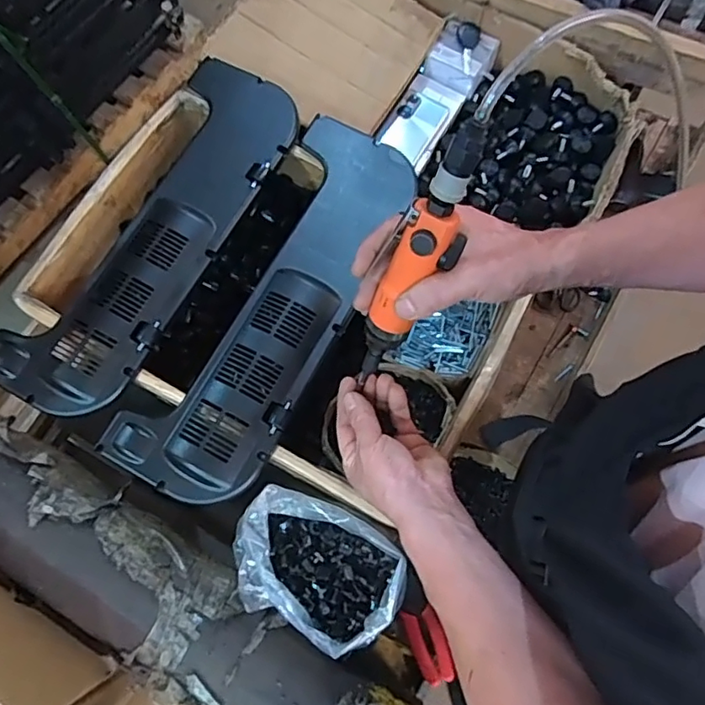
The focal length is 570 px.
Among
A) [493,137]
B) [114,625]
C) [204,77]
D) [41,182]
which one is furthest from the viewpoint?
[41,182]

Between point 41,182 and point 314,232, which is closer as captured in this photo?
point 314,232

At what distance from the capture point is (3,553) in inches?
22.62

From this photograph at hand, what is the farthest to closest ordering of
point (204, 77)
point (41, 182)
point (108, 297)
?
point (41, 182) > point (204, 77) > point (108, 297)

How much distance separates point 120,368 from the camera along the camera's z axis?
61.9 centimetres

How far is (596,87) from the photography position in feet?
2.657

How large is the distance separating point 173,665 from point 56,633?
130mm

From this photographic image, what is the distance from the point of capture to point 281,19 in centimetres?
82.0

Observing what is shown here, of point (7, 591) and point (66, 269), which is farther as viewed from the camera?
point (66, 269)

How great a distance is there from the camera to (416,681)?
732 mm

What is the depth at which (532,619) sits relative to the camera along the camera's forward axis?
43.6cm

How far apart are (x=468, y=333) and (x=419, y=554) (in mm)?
356

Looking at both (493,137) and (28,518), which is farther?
(493,137)

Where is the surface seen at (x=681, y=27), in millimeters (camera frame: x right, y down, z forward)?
(455, -449, 788)

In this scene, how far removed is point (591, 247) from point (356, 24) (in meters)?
0.574

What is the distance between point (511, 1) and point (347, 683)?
89.2 cm

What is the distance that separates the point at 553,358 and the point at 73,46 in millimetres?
1753

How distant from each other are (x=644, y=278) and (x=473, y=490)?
0.393 meters

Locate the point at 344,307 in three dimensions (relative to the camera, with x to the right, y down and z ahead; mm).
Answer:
(-9, -51, 642)

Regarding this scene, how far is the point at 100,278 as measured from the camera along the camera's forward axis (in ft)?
2.083

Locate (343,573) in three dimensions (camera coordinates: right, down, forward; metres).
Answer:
(-0.009, 0.235, 0.608)

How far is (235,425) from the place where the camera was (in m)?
0.598

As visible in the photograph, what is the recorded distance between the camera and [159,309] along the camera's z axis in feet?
2.082
